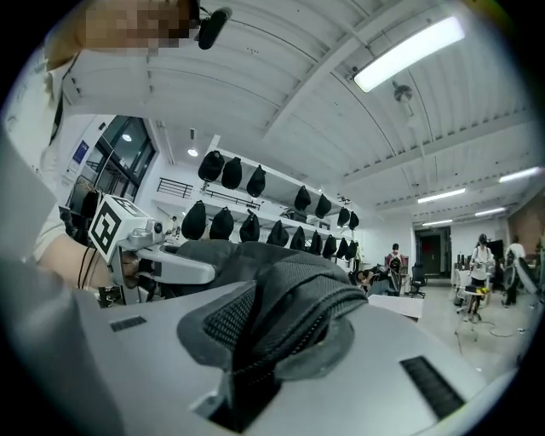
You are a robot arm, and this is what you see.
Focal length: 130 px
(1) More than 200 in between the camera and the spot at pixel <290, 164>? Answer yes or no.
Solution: no
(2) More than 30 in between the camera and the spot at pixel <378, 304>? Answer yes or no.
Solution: yes
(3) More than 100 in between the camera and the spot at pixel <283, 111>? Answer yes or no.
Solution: no
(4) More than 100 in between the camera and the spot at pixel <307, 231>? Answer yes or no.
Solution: no
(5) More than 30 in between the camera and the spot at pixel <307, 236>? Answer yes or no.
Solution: yes
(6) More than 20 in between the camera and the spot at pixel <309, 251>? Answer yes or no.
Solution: yes
